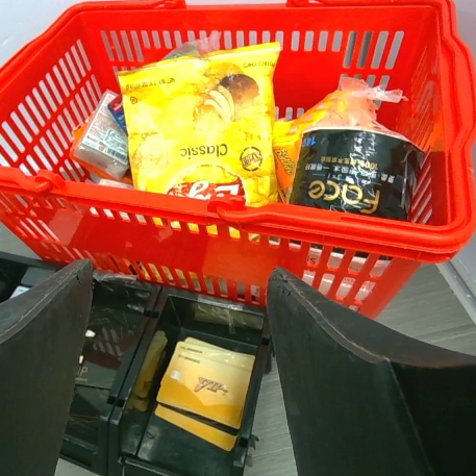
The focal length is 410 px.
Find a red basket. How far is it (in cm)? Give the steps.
Pixel: (3, 148)
Edges: (198, 290), (205, 6)
Size in the image = √((205 - 198)² + (290 - 6)²) = 284 px
Actual size ≈ 33.3 cm
Distance from the camera = focal length × actual size / size in the image = 410 × 33.3 / 284 = 48.1 cm
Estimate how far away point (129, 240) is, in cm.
37.8
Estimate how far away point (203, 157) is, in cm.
42.6
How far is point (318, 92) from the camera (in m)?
0.507
